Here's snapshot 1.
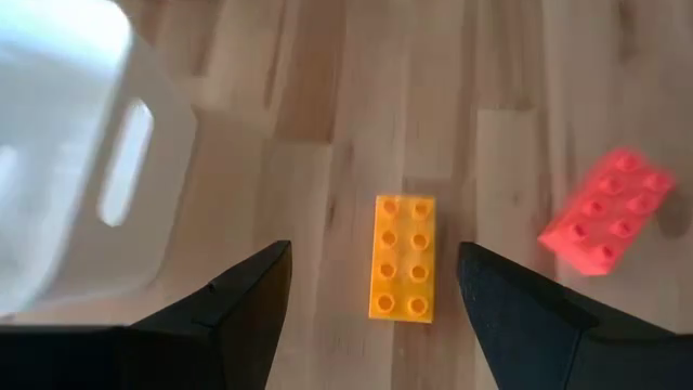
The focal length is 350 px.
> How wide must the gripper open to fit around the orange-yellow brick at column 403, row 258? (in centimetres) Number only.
3.1
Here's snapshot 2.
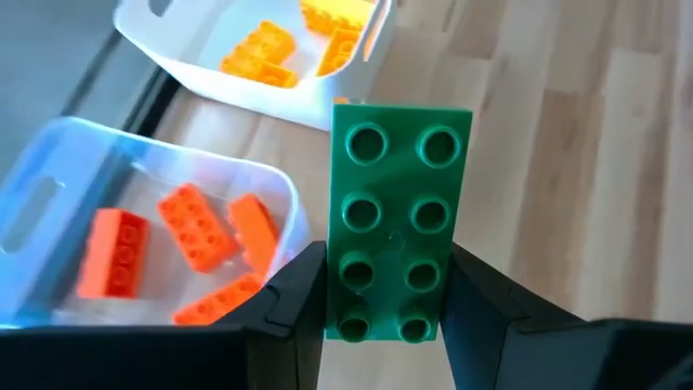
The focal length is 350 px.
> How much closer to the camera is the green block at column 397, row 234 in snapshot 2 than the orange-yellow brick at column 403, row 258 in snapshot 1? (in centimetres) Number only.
9.1
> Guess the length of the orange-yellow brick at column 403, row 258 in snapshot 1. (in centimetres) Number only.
6.3
